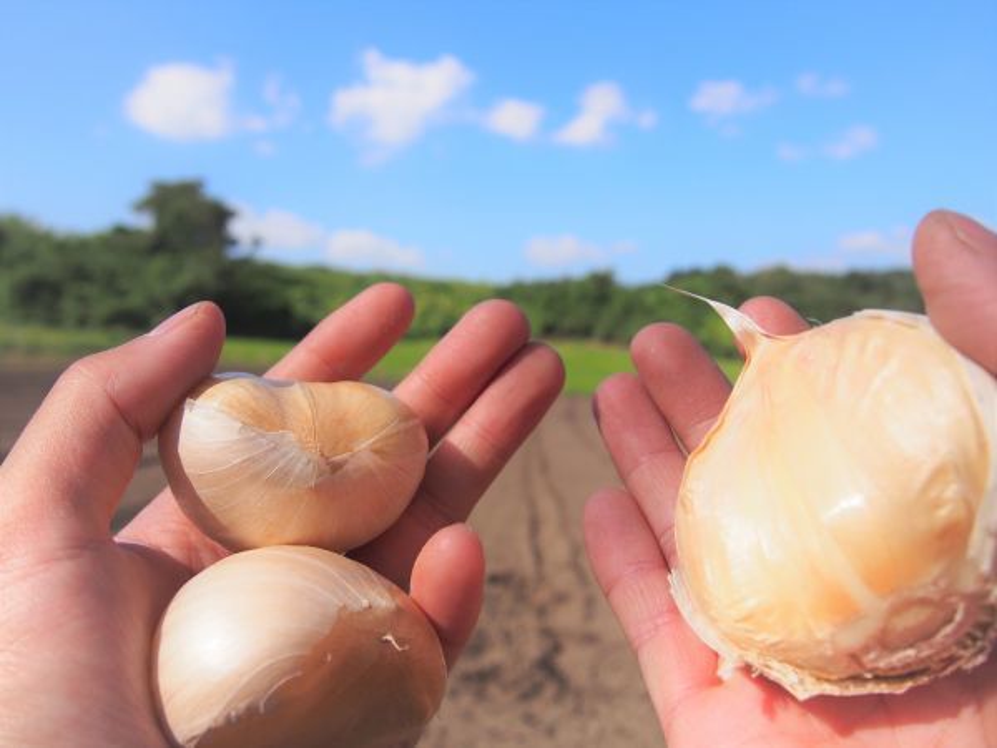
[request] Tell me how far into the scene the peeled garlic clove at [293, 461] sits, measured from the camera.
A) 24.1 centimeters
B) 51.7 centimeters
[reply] A
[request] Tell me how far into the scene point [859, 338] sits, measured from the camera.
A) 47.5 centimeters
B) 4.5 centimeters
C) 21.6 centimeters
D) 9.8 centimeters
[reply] C
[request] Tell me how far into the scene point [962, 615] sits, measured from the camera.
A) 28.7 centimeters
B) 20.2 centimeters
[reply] B
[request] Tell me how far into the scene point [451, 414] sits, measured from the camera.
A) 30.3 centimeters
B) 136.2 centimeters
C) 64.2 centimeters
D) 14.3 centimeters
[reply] A
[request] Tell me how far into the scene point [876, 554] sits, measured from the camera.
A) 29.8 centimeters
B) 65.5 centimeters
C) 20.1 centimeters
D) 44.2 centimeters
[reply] C
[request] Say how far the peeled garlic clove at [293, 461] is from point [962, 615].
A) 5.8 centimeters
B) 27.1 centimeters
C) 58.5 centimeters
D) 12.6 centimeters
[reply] D
